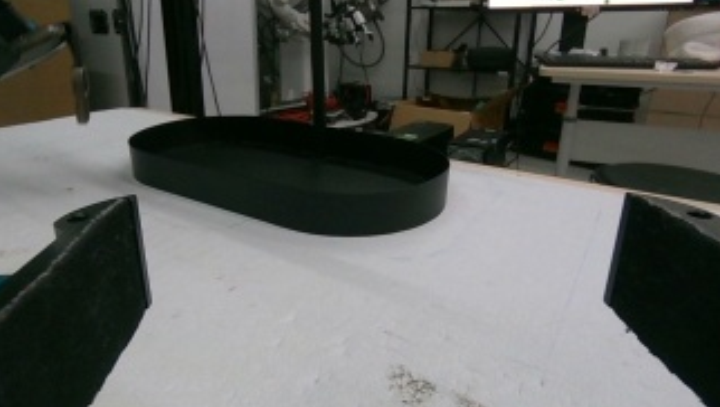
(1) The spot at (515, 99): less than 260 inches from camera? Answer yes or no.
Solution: Yes
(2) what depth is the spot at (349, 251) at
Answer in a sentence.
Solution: Seen from the camera, the spot at (349, 251) lies at a depth of 11.5 inches.
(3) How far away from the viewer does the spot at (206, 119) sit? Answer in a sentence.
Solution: The spot at (206, 119) sits 19.7 inches from the camera.
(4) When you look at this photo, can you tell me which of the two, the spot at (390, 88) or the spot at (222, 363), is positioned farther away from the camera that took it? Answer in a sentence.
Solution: Out of the spot at (390, 88) and the spot at (222, 363), the one further from the camera is the spot at (390, 88).
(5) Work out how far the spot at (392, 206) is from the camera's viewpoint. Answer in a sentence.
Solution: The spot at (392, 206) is at a depth of 12.2 inches.
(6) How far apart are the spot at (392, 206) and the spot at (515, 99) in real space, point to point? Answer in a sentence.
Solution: Going straight from the spot at (392, 206) to the spot at (515, 99) covers 104.1 inches.
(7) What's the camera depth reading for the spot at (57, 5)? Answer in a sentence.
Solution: The distance from the camera to the spot at (57, 5) is 54.2 inches.
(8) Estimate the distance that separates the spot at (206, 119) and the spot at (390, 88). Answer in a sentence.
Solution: The spot at (206, 119) and the spot at (390, 88) are 116.2 inches apart.
